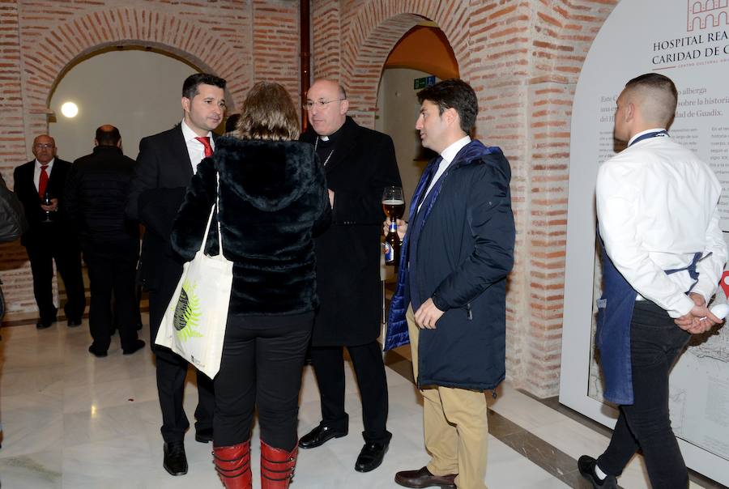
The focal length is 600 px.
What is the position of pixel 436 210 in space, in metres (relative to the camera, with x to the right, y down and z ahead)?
(0.29, -0.14, 2.42)

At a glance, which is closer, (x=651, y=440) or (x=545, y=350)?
(x=651, y=440)

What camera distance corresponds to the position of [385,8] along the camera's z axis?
584cm

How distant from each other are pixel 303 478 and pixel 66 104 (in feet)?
30.1

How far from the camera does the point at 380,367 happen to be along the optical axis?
3.16 metres

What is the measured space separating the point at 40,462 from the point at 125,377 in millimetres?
1331

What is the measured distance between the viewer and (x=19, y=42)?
641 cm

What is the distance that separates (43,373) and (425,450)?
3126mm

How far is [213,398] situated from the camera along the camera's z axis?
3439 mm

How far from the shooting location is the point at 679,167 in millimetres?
2324

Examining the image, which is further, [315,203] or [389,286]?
[389,286]

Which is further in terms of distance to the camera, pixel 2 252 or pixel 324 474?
pixel 2 252

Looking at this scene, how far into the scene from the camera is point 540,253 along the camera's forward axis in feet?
13.3

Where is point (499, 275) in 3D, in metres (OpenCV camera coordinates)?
(0.52, 0.12, 2.29)

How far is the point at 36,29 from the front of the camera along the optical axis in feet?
21.3

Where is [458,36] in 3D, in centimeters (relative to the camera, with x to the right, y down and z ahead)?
(73, -161, 463)

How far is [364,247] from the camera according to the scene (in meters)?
3.05

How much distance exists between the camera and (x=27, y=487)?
9.90 ft

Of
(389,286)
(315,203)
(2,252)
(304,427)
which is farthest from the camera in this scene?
(389,286)

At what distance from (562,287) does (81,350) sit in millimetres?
4060

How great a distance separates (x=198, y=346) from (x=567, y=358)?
2.64 meters

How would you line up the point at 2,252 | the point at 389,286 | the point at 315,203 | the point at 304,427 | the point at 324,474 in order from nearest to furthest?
the point at 315,203 < the point at 324,474 < the point at 304,427 < the point at 2,252 < the point at 389,286

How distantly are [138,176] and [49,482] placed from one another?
1.65 metres
